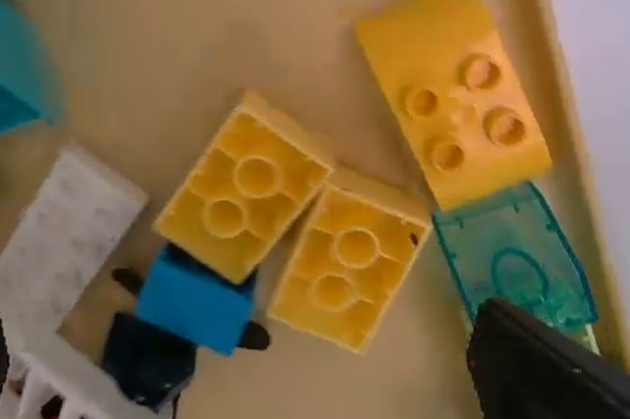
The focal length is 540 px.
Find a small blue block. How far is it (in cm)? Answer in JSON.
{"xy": [199, 300], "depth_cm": 16.2}
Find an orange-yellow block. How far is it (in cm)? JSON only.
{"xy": [454, 90], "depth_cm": 14.3}
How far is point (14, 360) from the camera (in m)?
0.179
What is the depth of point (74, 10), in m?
0.176
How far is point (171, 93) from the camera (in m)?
0.179
